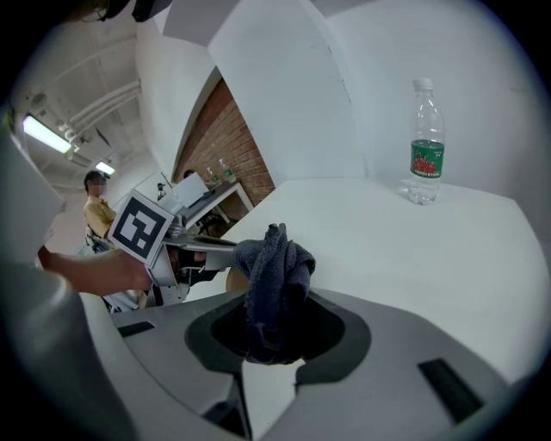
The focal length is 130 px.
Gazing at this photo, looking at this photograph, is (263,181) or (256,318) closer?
(256,318)

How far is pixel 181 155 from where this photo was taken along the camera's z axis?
1.683 meters

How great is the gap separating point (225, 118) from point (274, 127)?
0.585m

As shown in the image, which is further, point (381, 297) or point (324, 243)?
point (324, 243)

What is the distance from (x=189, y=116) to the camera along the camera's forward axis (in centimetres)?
71.7

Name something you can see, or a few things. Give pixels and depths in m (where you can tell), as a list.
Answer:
- person (96, 203)
- bunched dark blue cloth (273, 271): 0.081 m
- bowl (233, 280): 0.156 m
- clear water bottle (425, 147)

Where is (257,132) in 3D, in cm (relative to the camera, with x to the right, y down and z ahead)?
(-8.1, -35.3, 45.3)

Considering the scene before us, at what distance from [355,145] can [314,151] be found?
0.129m

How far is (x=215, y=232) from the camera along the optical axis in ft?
7.431

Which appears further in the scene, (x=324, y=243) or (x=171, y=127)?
(x=171, y=127)

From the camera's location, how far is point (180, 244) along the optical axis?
0.134 metres

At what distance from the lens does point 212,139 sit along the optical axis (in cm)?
96.5

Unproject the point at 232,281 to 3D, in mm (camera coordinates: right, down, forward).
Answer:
(-61, 79, 157)

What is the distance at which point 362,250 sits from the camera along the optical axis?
0.180m

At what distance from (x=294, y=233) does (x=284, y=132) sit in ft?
1.146

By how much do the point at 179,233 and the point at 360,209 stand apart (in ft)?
1.058

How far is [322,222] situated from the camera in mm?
265

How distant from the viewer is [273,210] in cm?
38.7
